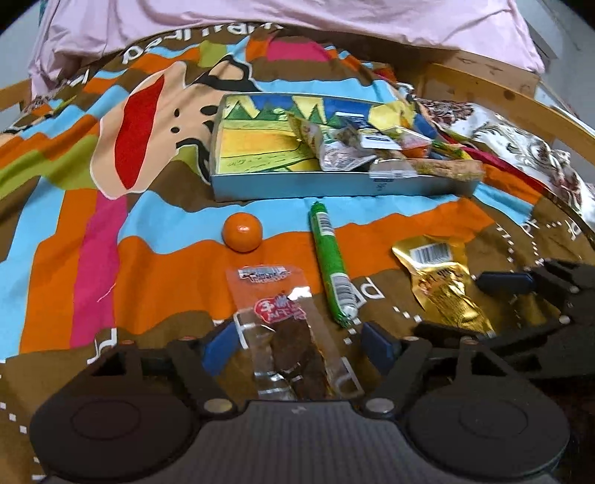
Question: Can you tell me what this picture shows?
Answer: A black gripper reaches over a bed with a colourful striped cover, where a few packaged items and an orange ball-like object lie in front of a shallow box filled with more packets.

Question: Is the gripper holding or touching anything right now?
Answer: It doesn't seem to be gripping anything, though a clear packet with dark brown pieces lies between its open fingers.

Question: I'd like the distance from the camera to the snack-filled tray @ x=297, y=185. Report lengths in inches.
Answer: 10.9

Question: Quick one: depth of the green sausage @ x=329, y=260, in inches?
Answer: 7.9

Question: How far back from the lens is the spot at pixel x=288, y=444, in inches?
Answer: 1.9

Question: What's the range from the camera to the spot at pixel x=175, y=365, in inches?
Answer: 3.0

